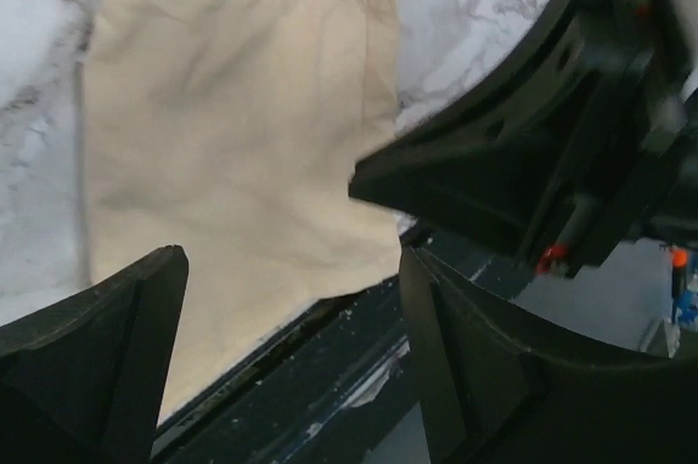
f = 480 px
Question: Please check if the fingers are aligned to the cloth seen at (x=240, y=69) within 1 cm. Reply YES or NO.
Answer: NO

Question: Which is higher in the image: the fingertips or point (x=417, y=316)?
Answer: the fingertips

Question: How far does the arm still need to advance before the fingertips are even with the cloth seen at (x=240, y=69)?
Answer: 4.8 in

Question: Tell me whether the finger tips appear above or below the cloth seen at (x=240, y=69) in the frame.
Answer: below

